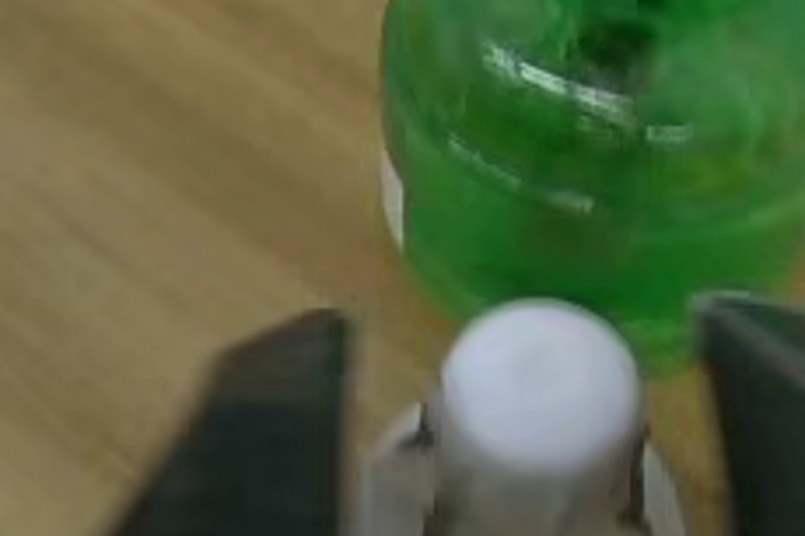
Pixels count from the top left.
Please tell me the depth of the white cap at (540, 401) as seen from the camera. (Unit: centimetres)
I'd say 8.9 centimetres.
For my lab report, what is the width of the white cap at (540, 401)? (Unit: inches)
Somewhere near 0.5 inches.
